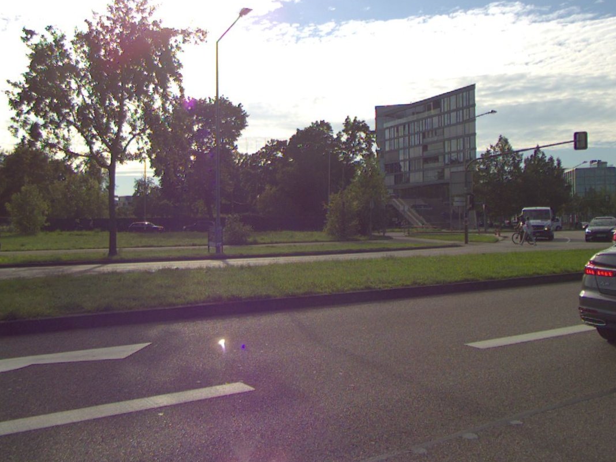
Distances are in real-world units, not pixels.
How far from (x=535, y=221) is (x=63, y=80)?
1310 inches

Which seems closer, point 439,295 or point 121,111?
point 439,295

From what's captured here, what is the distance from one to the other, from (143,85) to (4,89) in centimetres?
554

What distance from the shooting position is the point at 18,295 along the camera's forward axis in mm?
7405

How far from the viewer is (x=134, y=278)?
940cm

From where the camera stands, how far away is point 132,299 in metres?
7.55

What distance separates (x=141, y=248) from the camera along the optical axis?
81.9ft

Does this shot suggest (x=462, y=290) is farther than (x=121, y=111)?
No

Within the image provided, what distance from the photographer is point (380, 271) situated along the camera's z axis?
37.3 ft

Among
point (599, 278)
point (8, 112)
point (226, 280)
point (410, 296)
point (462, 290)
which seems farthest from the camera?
point (8, 112)

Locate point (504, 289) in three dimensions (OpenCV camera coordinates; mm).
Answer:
(3469, 1009, 11028)

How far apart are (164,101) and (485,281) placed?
51.9ft

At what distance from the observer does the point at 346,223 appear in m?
40.2

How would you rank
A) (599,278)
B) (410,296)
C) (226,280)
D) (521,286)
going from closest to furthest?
(599,278) < (226,280) < (410,296) < (521,286)

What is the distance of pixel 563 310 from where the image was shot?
6.57 meters

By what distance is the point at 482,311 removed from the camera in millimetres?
8658

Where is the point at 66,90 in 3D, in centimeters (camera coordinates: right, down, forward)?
(-916, -515, 2031)

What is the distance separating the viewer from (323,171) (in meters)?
80.5

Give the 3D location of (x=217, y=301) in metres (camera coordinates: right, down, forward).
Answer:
(-1.31, 0.97, 8.12)

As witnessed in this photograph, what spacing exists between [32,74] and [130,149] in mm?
5075

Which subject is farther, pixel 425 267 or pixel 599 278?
pixel 425 267

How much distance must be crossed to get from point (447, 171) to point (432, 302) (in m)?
33.0

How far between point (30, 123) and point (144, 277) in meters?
15.2
